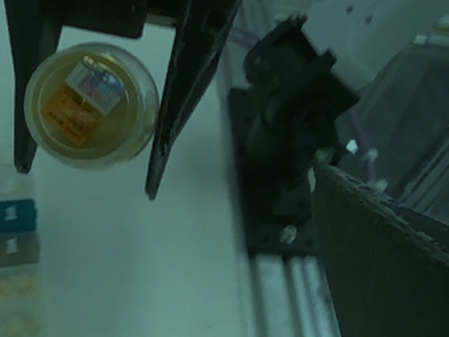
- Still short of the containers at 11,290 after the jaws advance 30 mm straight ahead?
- yes
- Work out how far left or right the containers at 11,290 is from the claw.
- left: 102 mm
